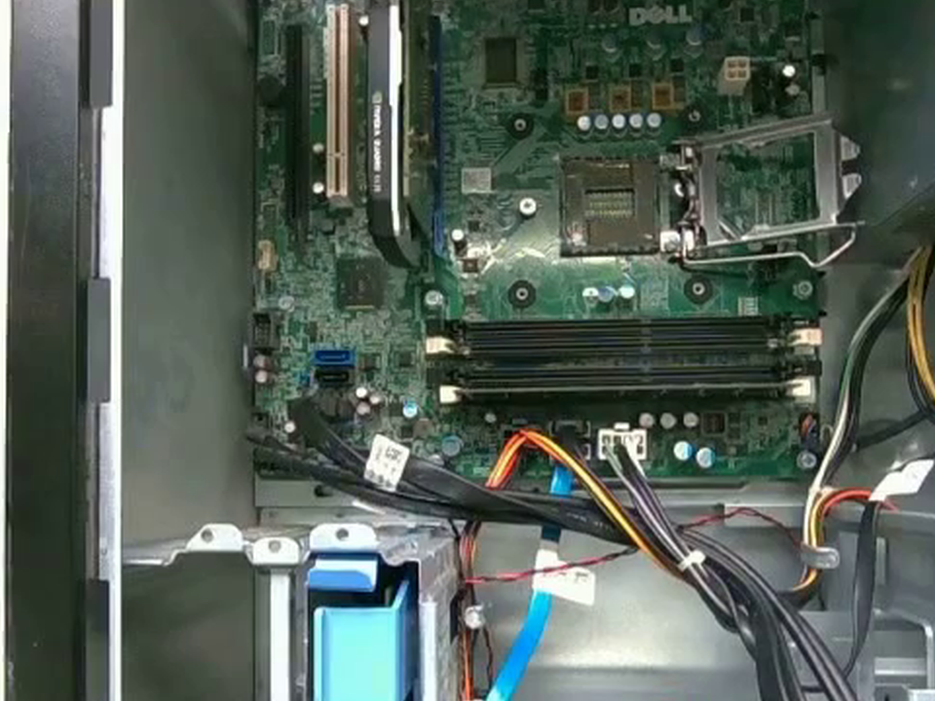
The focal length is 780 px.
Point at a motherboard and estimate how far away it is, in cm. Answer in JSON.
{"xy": [486, 199], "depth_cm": 33.9}
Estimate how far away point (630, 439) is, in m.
0.306
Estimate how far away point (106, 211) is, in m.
0.195
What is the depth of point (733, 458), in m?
0.325
